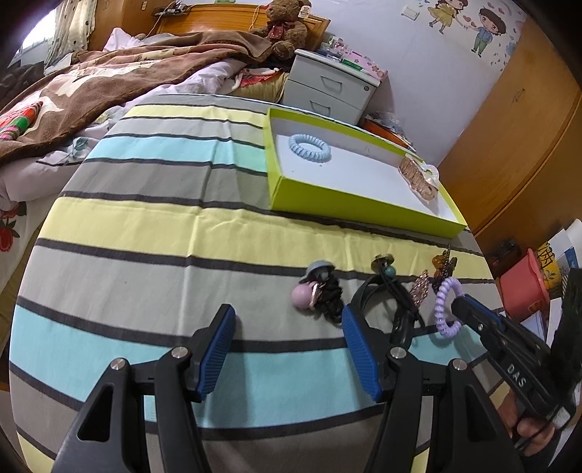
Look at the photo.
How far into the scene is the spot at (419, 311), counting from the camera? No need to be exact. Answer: roughly 0.17 m
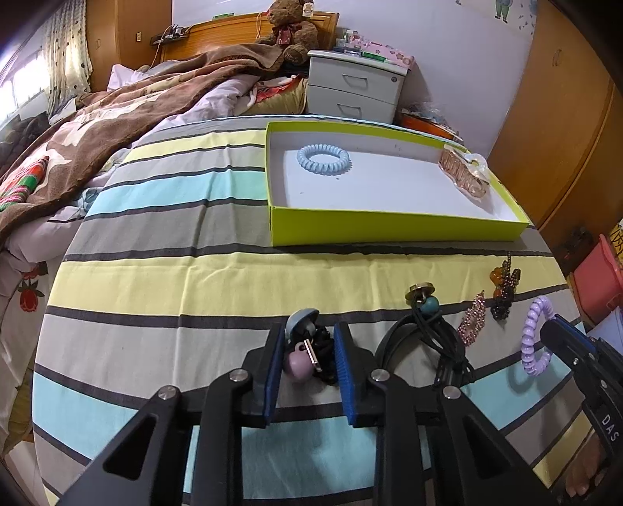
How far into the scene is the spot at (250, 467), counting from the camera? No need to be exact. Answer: roughly 0.08 m
